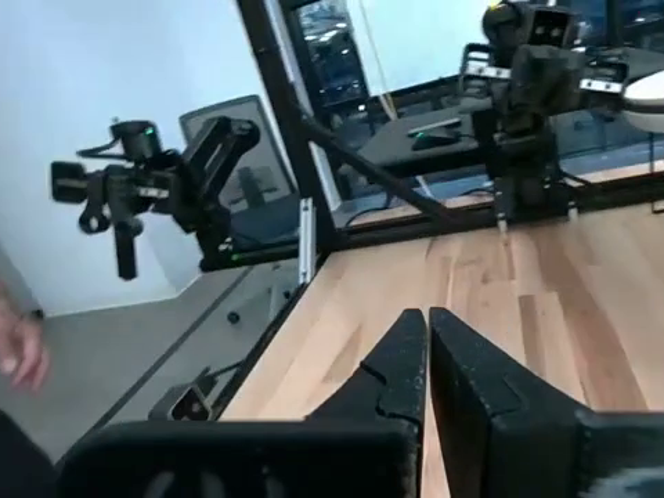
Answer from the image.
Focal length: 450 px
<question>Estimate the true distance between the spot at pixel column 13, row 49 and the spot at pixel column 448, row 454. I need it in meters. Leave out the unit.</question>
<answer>3.405</answer>
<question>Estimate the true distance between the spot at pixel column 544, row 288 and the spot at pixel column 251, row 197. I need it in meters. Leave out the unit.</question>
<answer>2.189</answer>
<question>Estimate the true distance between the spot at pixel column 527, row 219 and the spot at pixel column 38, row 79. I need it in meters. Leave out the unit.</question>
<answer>3.025</answer>
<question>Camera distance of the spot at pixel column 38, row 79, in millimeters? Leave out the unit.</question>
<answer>2773</answer>
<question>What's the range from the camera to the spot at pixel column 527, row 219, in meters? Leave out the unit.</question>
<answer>0.687</answer>
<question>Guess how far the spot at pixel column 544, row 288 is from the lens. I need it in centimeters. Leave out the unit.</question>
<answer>51.7</answer>
